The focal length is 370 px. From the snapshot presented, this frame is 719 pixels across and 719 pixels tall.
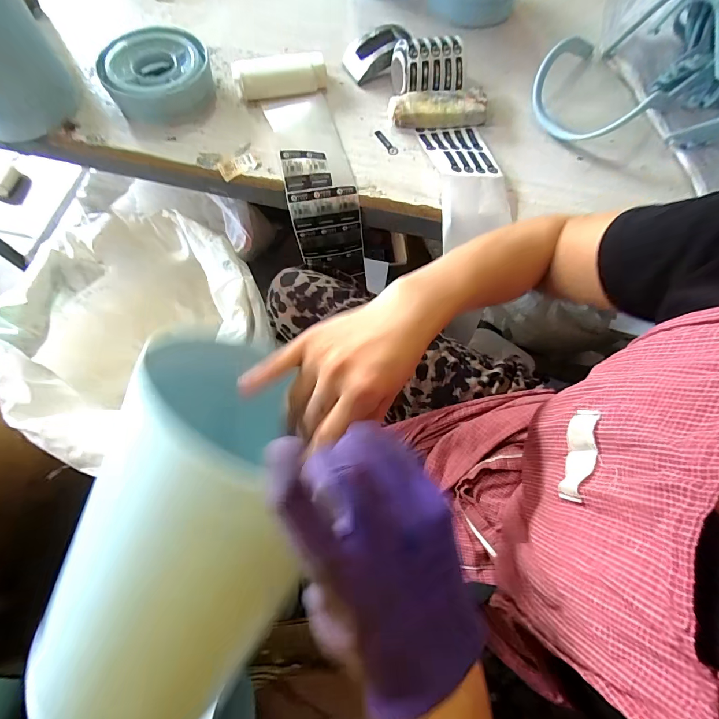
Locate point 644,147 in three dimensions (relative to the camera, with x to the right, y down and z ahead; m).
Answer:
(0.442, -0.329, 0.575)

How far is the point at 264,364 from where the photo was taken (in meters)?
0.271

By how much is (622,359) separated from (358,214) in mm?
403

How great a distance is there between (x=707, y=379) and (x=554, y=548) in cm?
13.1

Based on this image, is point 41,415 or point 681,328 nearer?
point 681,328

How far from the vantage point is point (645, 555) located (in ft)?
0.596

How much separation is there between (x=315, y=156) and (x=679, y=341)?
0.475 metres

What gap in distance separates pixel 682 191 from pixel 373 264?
0.612 m

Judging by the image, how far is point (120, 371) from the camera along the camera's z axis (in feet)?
1.953

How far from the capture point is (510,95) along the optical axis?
0.585 meters

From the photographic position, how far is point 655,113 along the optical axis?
23.46 inches

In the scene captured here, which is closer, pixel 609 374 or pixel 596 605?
pixel 596 605

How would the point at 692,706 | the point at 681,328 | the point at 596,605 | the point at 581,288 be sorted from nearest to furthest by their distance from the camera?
1. the point at 692,706
2. the point at 596,605
3. the point at 681,328
4. the point at 581,288

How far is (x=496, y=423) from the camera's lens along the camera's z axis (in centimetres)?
45.5

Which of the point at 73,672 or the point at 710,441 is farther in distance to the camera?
the point at 73,672

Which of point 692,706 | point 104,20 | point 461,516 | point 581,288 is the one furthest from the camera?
point 104,20

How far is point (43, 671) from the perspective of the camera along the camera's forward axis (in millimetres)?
257

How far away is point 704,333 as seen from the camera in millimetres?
219

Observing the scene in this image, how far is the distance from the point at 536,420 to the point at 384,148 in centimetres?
45.4

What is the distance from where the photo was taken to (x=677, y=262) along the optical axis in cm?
26.6

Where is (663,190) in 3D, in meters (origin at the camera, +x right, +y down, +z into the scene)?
(0.450, -0.250, 0.549)

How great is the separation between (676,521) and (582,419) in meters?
0.091

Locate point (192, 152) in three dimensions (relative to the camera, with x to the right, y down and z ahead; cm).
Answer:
(-24.5, -30.4, 54.5)
